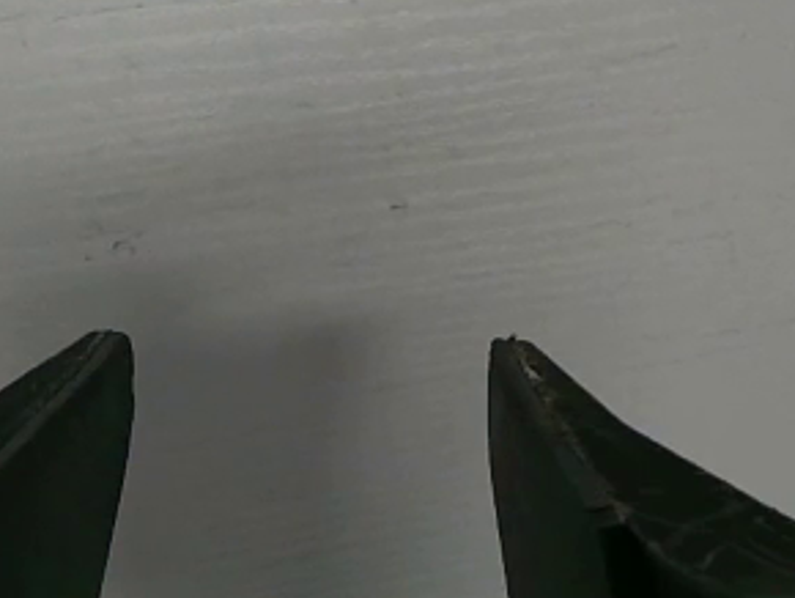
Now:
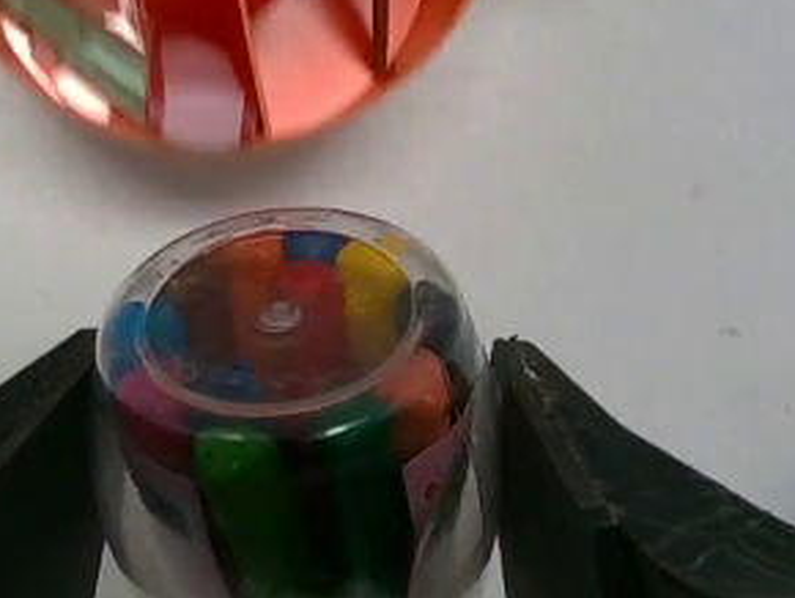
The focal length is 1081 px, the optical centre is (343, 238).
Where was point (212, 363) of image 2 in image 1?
moved
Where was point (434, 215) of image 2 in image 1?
out of view
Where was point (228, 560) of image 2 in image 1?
moved
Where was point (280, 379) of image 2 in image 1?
moved
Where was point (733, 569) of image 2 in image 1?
on the gripper
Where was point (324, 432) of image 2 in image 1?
moved
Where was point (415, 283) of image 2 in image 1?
moved
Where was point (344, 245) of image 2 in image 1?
moved
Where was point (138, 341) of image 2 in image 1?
moved
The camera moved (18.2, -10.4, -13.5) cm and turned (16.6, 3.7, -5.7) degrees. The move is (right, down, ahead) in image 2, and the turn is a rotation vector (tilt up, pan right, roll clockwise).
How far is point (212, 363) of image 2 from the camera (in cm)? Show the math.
Match in image 1: it moved, so can't triangulate
Estimated depth ≈ 12.2 cm
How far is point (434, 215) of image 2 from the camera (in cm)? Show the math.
Match in image 1: out of view, so can't triangulate
Estimated depth ≈ 37.1 cm
